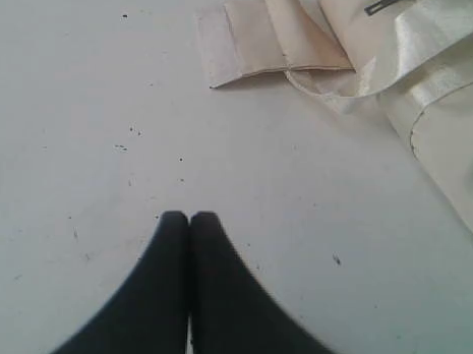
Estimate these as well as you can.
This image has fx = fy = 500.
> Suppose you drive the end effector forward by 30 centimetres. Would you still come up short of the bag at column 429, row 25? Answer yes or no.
No.
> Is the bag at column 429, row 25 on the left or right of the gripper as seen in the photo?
right
